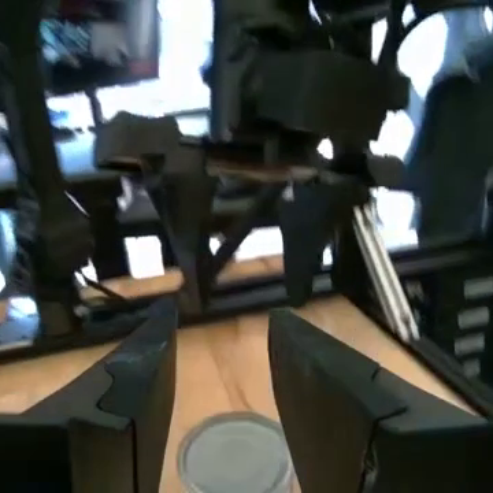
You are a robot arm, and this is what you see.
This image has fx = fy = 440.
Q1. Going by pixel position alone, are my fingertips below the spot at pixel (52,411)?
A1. no

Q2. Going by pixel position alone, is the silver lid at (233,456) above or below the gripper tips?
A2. below

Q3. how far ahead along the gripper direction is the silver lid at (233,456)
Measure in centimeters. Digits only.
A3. 17.8

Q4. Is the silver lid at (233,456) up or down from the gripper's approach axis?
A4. down

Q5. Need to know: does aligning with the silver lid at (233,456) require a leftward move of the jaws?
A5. no

